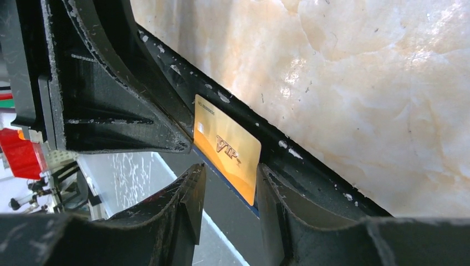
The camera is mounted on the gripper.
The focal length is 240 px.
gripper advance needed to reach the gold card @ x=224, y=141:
0.032 m.
